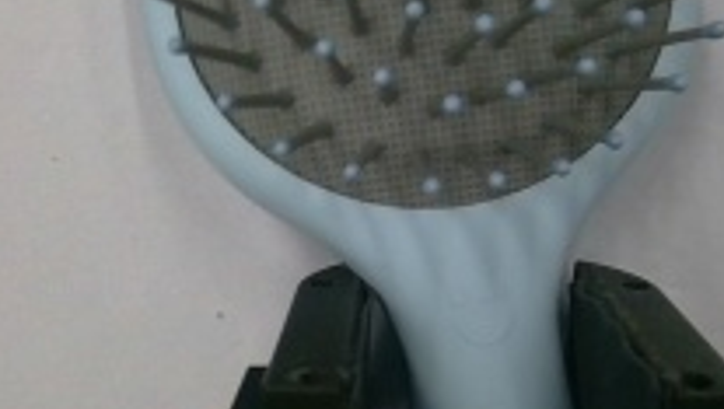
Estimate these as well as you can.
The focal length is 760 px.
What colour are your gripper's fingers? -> My gripper's fingers are black.
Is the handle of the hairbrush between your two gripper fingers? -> Yes, the handle is between my two gripper fingers.
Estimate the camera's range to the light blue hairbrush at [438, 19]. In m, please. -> Looks like 0.08 meters.
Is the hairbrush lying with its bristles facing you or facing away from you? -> The hairbrush has its bristles facing you.
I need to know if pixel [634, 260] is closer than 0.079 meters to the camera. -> No
